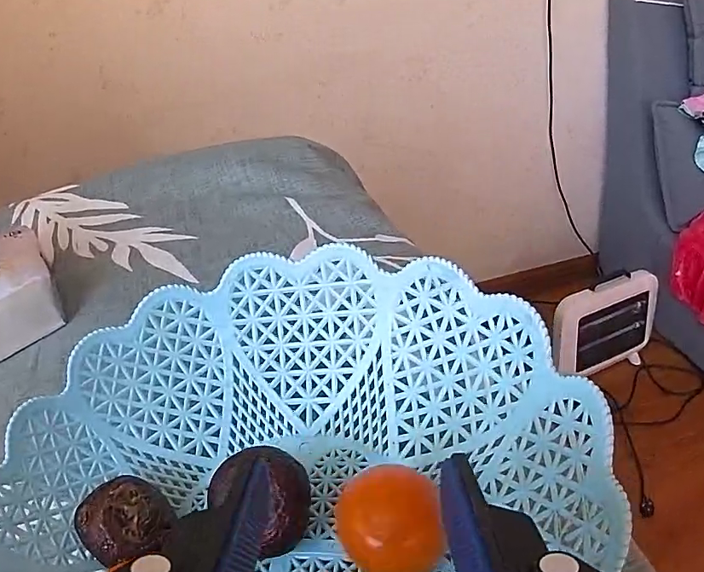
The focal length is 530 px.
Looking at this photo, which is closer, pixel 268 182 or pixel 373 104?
pixel 268 182

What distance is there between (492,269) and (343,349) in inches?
51.05

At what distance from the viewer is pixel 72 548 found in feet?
0.53

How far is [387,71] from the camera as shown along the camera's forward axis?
1104 mm

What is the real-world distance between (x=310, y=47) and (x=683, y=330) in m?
1.13

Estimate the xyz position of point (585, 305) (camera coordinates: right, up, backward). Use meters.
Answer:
(0.521, -0.035, -1.094)

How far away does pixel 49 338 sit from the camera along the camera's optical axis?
303 mm

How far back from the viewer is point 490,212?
53.23 inches

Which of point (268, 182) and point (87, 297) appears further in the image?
point (268, 182)

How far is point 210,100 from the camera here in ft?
3.39

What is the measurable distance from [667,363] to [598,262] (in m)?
0.41

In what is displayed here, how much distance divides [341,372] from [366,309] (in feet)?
0.09

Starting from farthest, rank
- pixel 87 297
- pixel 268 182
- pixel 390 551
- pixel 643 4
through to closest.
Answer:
pixel 643 4, pixel 268 182, pixel 87 297, pixel 390 551

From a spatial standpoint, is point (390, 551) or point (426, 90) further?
point (426, 90)

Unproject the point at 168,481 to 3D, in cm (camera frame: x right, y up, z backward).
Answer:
(-7.8, -8.1, -20.1)

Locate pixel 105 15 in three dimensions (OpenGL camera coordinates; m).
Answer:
(-0.493, 0.561, -0.881)

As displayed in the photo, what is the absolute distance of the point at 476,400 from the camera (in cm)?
18.0

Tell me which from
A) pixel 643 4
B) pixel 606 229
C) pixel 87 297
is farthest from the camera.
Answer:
pixel 606 229

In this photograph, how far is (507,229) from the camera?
54.84 inches

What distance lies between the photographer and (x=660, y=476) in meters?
0.93

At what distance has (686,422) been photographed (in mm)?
1029

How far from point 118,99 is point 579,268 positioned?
4.387 ft

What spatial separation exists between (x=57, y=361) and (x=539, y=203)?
132.7 cm
